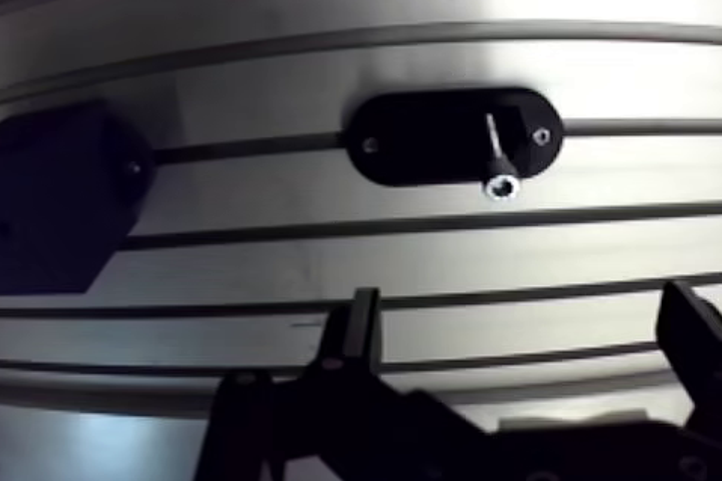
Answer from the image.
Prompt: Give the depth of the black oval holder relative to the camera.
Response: 26.7 centimetres

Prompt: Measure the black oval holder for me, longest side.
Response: 10.5 centimetres

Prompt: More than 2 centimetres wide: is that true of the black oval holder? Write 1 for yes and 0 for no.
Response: 1

